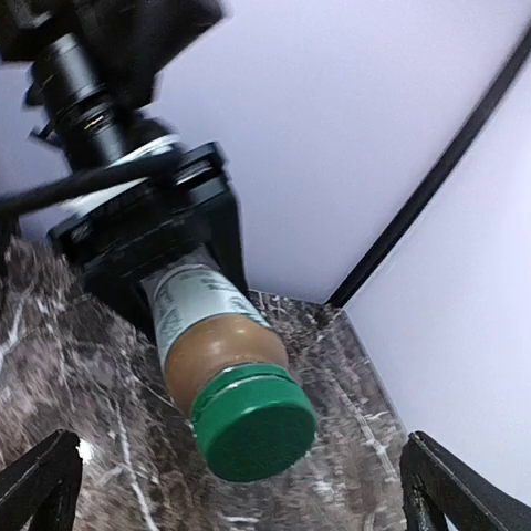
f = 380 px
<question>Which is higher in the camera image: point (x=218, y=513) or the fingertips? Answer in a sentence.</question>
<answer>In the camera image, the fingertips appear higher than point (x=218, y=513).</answer>
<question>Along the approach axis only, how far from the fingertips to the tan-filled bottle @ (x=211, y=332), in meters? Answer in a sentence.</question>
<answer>Depth-wise, along the approach, the tan-filled bottle @ (x=211, y=332) lies in front of the fingers by 0.051 m.</answer>
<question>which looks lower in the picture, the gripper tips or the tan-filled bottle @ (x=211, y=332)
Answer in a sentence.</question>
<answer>In the picture, the gripper tips appear lower than the tan-filled bottle @ (x=211, y=332).</answer>
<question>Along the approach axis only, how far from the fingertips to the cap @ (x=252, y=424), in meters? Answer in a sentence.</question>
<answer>Depth-wise, along the approach, the cap @ (x=252, y=424) lies in front of the fingers by 0.015 m.</answer>
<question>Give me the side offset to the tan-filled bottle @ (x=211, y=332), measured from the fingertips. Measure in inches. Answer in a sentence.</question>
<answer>The side offset from the fingertips to the tan-filled bottle @ (x=211, y=332) works out to 0.4 in to the left.</answer>
